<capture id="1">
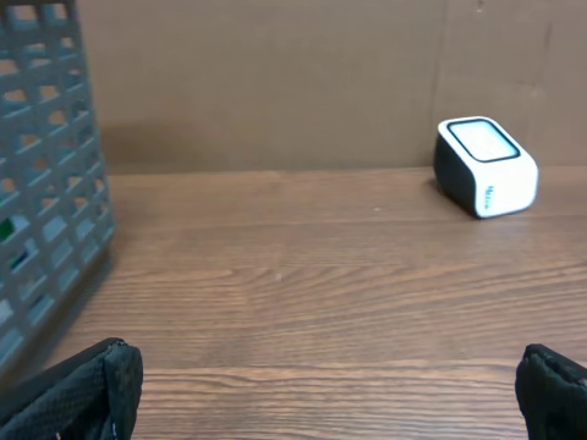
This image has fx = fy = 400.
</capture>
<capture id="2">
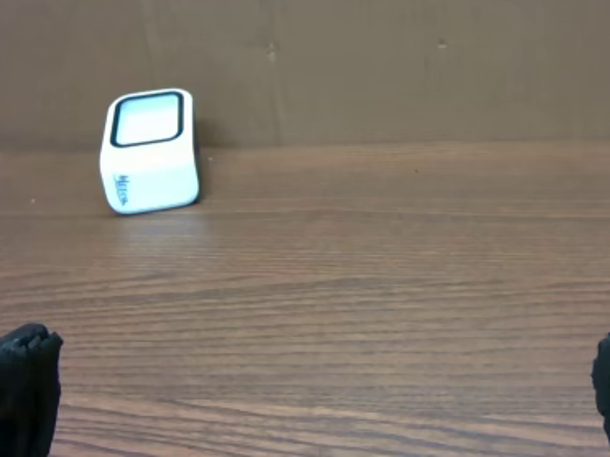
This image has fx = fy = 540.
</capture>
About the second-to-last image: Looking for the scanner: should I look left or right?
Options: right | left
right
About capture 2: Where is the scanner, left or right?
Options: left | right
left
